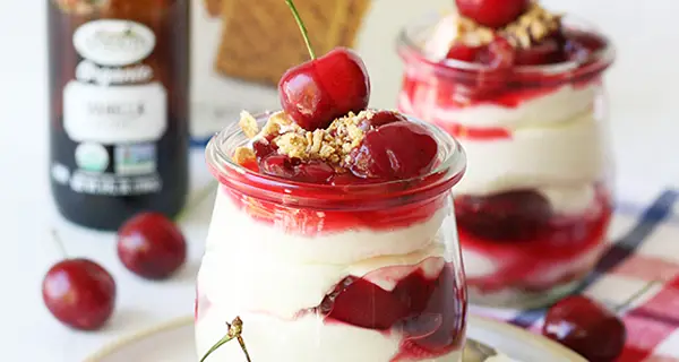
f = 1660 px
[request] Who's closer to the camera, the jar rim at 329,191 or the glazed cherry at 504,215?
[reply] the jar rim
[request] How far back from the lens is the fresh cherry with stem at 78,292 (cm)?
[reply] roughly 50.4 cm
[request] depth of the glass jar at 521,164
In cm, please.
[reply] roughly 50.1 cm
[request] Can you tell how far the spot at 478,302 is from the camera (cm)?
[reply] roughly 52.5 cm
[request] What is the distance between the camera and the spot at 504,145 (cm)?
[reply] roughly 50.1 cm
